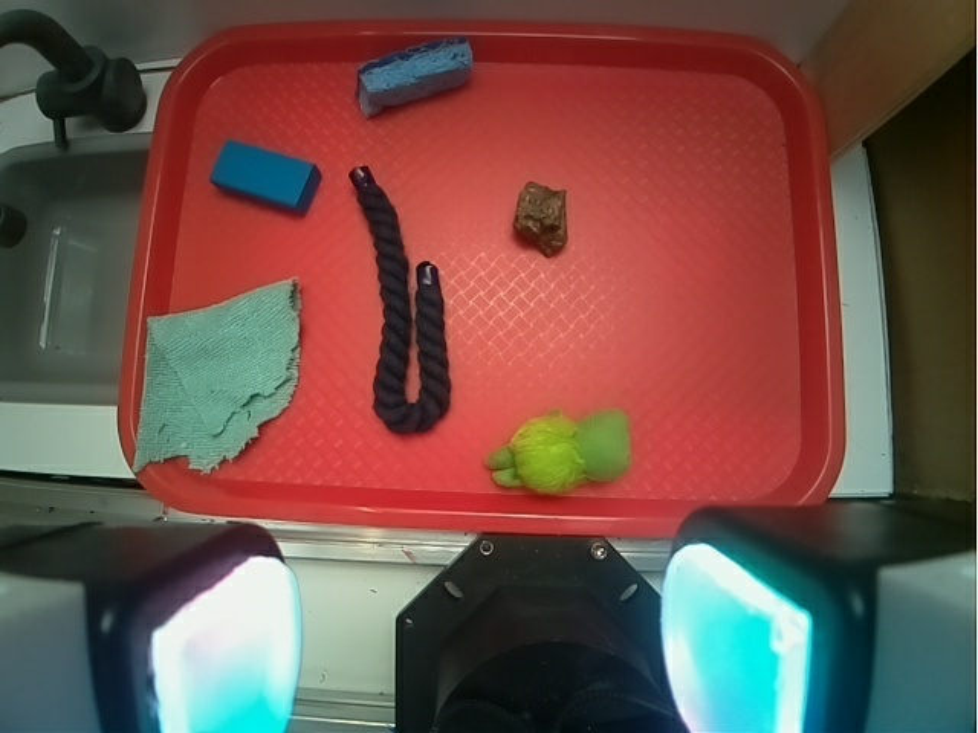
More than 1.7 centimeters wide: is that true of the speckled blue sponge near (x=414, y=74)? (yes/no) Yes
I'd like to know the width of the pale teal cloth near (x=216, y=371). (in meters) 0.100 meters
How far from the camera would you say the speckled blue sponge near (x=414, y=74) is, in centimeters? 32.3 centimeters
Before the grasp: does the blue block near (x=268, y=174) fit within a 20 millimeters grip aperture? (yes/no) No
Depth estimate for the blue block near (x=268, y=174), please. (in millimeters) 325 millimeters
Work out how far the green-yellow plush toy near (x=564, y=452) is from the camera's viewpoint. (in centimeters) 28.9 centimeters
